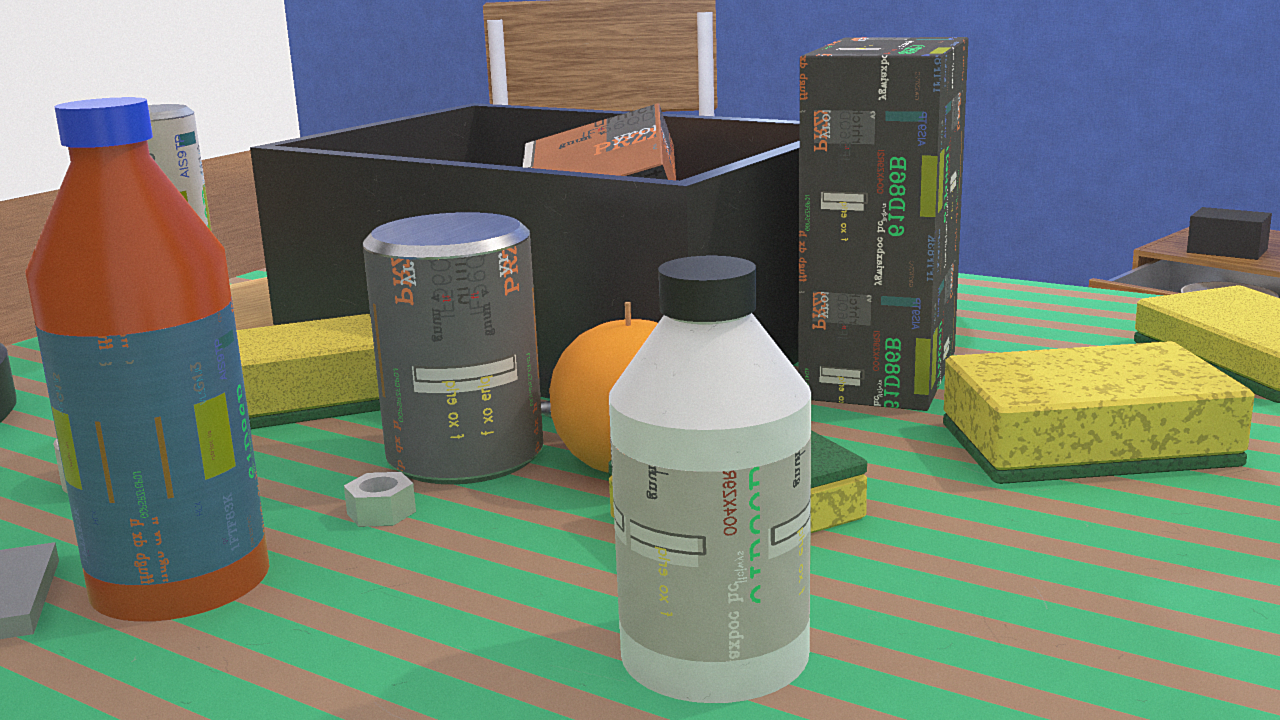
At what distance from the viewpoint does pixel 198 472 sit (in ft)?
1.52

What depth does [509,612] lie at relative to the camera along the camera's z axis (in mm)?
470

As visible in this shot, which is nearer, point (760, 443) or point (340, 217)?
point (760, 443)

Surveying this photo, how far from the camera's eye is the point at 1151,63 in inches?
114.87

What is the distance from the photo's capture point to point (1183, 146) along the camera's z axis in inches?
114.65

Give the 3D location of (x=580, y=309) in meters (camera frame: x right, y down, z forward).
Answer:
(-0.030, -0.025, 0.653)

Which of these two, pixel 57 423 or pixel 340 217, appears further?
pixel 340 217

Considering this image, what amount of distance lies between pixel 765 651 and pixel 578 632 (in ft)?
0.25

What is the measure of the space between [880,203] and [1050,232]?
274.5 centimetres

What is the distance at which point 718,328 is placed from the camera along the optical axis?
390 millimetres

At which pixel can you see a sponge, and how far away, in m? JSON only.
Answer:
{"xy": [1095, 412], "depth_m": 0.553}

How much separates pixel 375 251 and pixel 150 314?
0.427 ft

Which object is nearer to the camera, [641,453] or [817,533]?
[641,453]

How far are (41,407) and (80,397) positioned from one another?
0.28 metres

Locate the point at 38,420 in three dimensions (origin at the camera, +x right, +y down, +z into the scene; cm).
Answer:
(-31.6, 3.2, 68.0)

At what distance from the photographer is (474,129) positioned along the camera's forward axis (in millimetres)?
905

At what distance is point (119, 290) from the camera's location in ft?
1.43

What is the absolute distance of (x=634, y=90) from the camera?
7.806 feet

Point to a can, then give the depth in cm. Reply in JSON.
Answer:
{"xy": [455, 345], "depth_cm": 55.6}
